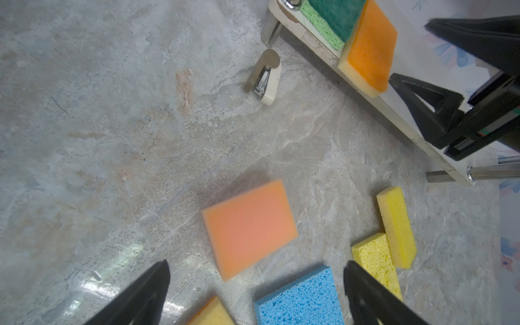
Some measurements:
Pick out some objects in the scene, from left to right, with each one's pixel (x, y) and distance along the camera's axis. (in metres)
1. orange sponge: [243, 230]; 0.198 m
2. white stapler: [263, 80]; 0.245 m
3. blue sponge: [312, 299]; 0.236 m
4. green sponge: [321, 25]; 0.227 m
5. orange sponge: [366, 59]; 0.239 m
6. yellow sponge: [372, 253]; 0.292 m
7. yellow sponge: [392, 206]; 0.306 m
8. white rack: [412, 58]; 0.328 m

